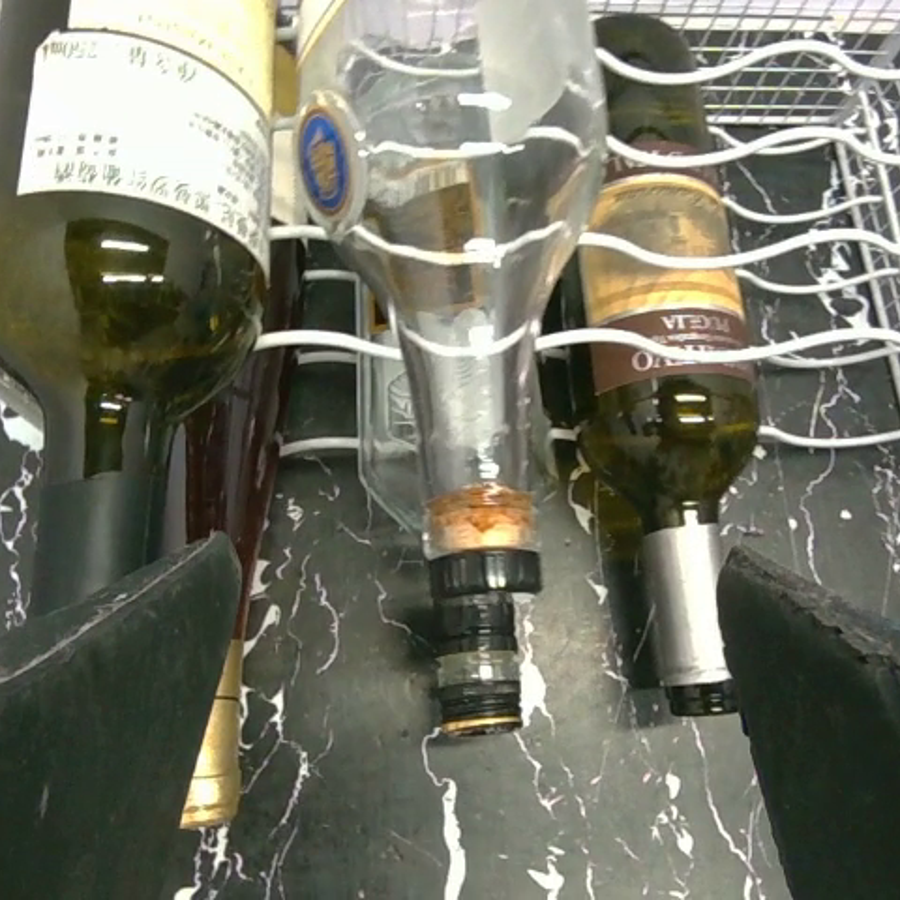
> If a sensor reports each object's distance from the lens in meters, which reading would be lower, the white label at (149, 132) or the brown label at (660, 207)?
The white label.
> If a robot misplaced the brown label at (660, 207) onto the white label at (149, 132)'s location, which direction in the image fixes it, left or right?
Right.
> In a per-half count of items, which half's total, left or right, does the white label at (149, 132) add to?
Left.
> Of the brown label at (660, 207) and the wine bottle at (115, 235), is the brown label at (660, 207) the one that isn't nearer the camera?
Yes.
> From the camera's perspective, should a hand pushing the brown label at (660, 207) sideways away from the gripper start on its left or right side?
Left.
